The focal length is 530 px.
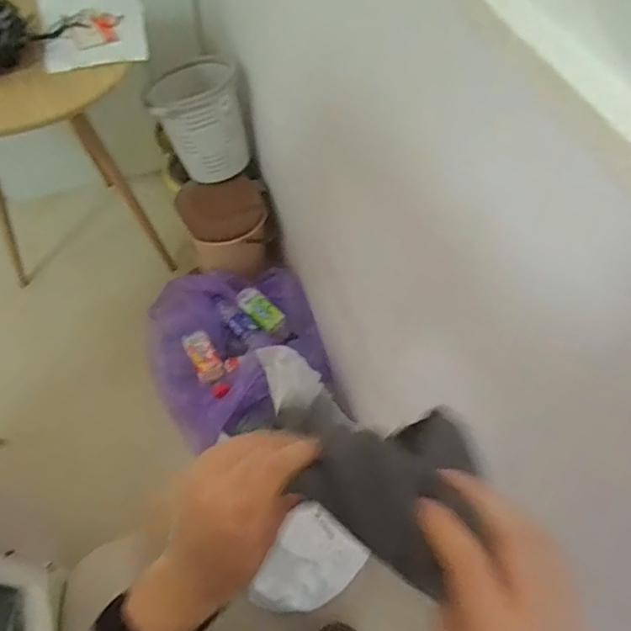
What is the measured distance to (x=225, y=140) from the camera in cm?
141.7

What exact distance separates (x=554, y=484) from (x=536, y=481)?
17mm

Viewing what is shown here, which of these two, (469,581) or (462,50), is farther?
(462,50)

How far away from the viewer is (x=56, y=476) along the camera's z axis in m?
1.466

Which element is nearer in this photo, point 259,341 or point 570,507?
point 570,507

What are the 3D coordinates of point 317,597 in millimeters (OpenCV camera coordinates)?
(4, 576, 1088)

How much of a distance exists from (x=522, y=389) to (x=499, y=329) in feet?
0.281

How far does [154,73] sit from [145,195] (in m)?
0.449

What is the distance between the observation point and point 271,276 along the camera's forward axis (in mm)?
1502

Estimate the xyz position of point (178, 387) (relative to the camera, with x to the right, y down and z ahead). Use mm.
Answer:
(-376, 198, 1469)

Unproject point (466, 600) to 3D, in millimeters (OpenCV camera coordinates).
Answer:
(70, 131, 246)

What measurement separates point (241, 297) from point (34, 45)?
0.770 meters

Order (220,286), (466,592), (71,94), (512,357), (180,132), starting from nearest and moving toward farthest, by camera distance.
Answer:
1. (466,592)
2. (512,357)
3. (71,94)
4. (180,132)
5. (220,286)

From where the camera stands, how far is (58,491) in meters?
1.464

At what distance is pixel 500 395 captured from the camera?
1.960 feet

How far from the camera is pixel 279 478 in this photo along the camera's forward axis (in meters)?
0.294

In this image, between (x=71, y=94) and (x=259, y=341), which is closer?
(x=71, y=94)

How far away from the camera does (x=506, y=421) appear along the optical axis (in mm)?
569

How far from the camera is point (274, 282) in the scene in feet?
4.936

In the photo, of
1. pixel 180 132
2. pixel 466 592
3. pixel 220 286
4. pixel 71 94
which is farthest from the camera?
pixel 220 286

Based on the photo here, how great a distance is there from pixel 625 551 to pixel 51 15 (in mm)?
1472

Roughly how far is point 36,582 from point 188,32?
1.278m

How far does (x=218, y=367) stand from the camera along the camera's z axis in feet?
4.784
